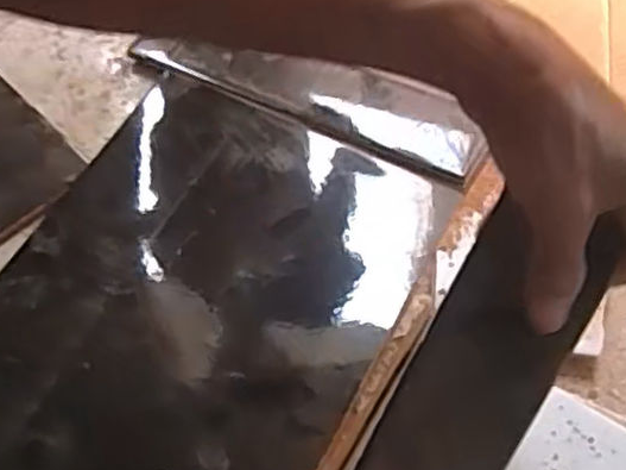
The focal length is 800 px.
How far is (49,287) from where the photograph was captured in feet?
1.61

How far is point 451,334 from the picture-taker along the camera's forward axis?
400 millimetres

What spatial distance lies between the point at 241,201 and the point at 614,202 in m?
0.25

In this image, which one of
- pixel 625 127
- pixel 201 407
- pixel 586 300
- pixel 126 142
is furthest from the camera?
pixel 126 142

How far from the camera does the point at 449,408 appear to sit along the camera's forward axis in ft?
1.30

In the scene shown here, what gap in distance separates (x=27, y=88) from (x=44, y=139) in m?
0.06

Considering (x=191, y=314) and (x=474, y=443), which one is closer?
(x=474, y=443)

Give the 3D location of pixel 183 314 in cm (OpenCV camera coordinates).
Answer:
(-7.8, 4.9, 48.6)

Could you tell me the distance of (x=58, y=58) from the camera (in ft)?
2.33

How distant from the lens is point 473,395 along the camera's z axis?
0.39 metres

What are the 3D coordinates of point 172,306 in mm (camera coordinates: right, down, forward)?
(-84, 44, 488)

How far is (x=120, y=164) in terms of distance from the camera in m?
0.54

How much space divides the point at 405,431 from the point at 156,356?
0.16 m

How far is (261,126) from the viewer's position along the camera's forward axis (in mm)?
561

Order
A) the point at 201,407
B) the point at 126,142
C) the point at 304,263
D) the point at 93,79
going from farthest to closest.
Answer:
the point at 93,79 > the point at 126,142 > the point at 304,263 > the point at 201,407

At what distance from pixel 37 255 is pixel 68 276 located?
0.080 ft

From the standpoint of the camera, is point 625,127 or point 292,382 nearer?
point 625,127

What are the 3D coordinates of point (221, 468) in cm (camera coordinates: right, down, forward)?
(-5.0, 12.7, 42.9)

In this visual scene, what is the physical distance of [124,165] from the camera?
0.54 m

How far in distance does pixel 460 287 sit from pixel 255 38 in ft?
0.53

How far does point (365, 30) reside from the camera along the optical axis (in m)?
0.32

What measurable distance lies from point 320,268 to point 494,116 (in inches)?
7.32

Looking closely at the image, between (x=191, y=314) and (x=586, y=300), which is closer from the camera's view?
(x=586, y=300)
